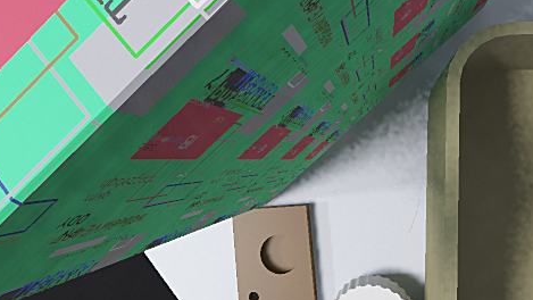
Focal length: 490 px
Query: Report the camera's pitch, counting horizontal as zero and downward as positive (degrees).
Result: 76
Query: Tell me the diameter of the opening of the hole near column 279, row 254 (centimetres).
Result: 2.1
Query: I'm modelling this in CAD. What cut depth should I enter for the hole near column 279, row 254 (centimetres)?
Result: 0.7
